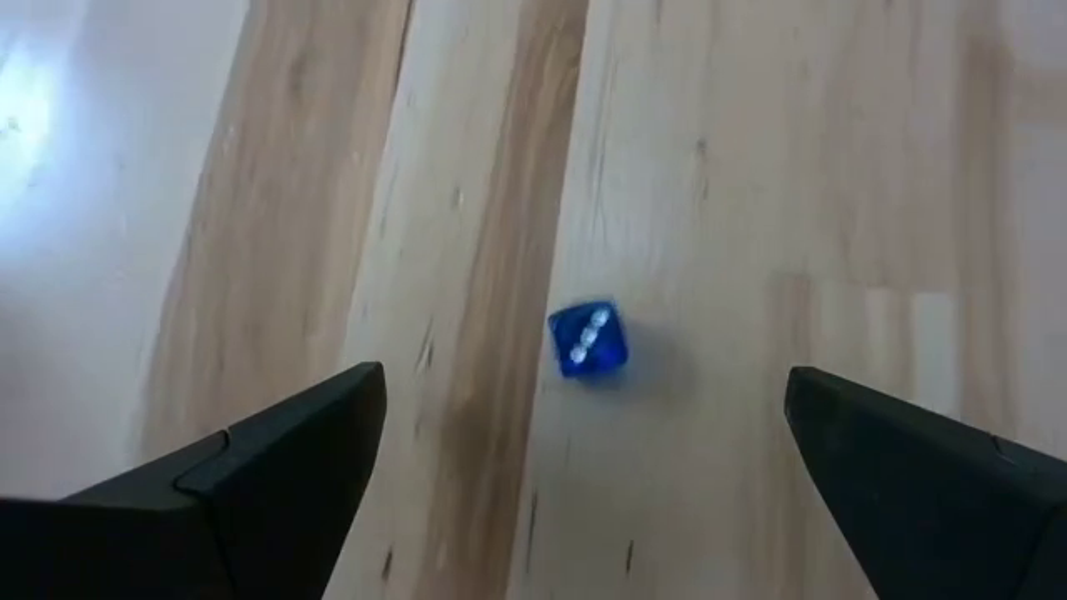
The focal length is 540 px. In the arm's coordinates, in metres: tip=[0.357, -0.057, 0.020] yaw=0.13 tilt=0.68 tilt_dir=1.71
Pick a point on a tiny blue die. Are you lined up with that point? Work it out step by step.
Tiny blue die: pixel (587, 340)
Where the gripper would land if it went straight down: (584, 404)
Error right in the image ≈ -0.001 m
Error up in the image ≈ 0.011 m
Image right, in the arm's axes = (cos(yaw), sin(yaw)) = (cos(0.13), sin(0.13)) = (0.992, 0.130)
Image up, in the arm's axes = (-sin(yaw), cos(yaw)) = (-0.130, 0.992)
Move = error right × image right + error up × image up = -0.001 × (0.992, 0.130) + 0.011 × (-0.130, 0.992) = (-0.002, 0.011) m
Goal = tip + move = (0.357, -0.057) + (-0.002, 0.011) = (0.355, -0.046) m
Distance to move = √((-0.002)² + 0.011²) = 0.011 m
Lined up (within 0.02 m)? 0.011 < 0.02, so yes
